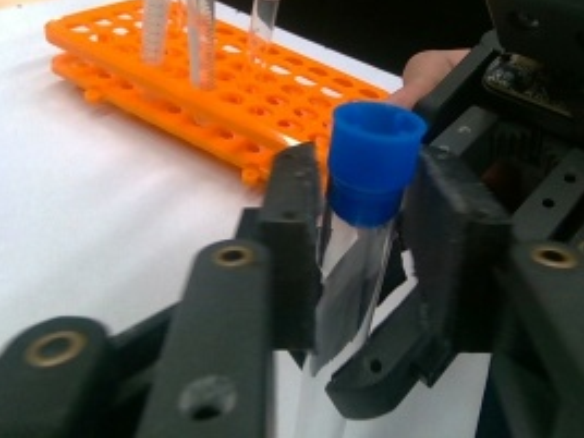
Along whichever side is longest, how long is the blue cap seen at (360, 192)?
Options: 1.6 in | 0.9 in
0.9 in

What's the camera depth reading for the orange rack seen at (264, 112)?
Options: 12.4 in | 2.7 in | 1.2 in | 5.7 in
12.4 in

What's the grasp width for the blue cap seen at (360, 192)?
0.6 in.

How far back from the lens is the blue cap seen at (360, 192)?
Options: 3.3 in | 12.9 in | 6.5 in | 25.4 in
3.3 in

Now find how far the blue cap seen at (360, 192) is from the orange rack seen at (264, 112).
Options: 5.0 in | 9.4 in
9.4 in

